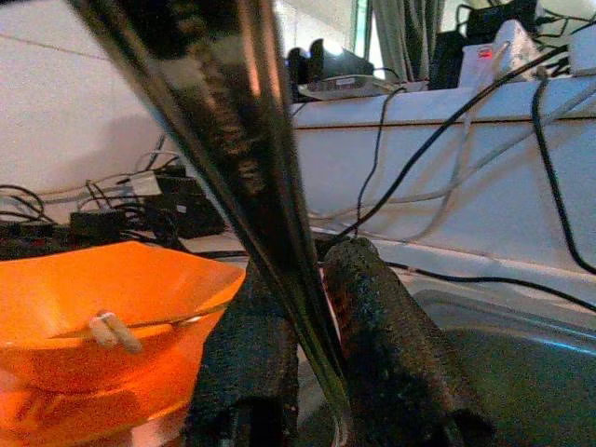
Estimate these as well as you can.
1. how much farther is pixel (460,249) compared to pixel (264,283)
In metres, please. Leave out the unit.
0.380
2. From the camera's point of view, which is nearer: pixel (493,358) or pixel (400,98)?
pixel (493,358)
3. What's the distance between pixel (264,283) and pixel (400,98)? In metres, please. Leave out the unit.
0.452
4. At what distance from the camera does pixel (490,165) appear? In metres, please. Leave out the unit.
0.410
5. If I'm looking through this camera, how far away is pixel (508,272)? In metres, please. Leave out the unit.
0.414
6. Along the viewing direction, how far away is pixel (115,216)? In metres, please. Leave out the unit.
0.519
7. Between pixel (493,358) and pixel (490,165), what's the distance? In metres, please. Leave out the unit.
0.205
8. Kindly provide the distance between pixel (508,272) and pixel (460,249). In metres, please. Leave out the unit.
0.060
